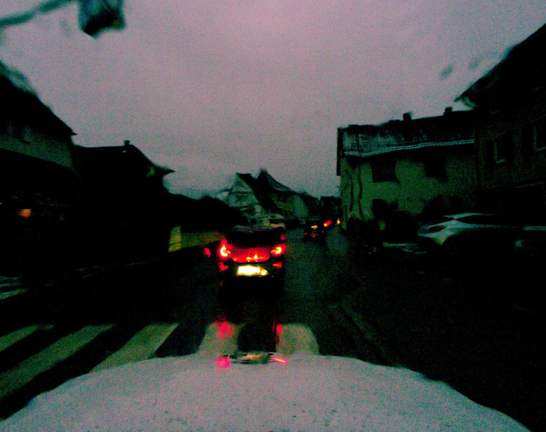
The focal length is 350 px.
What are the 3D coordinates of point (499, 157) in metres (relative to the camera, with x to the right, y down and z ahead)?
(10.76, -2.74, 17.86)

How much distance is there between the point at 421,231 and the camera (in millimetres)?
12795

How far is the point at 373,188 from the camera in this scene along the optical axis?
25.6m

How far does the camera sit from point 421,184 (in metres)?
24.9

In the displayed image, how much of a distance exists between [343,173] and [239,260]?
24.2 metres

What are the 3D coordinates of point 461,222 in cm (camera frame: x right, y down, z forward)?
(604, 22, 1193)

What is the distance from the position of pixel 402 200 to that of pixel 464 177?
404 centimetres

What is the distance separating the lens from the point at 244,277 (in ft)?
25.5

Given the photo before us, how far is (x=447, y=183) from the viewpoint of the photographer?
24.6 metres

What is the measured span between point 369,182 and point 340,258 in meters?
13.1

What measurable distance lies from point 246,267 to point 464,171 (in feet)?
70.7

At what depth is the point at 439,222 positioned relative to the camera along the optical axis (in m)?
12.1

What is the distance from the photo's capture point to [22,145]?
1617 cm

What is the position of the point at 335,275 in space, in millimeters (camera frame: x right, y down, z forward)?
(1713, 1644, 9927)

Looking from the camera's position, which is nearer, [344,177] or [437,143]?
[437,143]

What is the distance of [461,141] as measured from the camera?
2435 centimetres

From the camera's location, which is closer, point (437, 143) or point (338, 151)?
point (437, 143)

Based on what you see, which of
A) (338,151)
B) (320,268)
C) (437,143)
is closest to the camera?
(320,268)

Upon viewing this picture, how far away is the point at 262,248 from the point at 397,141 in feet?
68.9

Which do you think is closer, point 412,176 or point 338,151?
point 412,176

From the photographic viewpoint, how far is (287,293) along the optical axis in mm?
7573

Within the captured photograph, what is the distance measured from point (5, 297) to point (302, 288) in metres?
6.60

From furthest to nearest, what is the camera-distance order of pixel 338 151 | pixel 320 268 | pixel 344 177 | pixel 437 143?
1. pixel 338 151
2. pixel 344 177
3. pixel 437 143
4. pixel 320 268
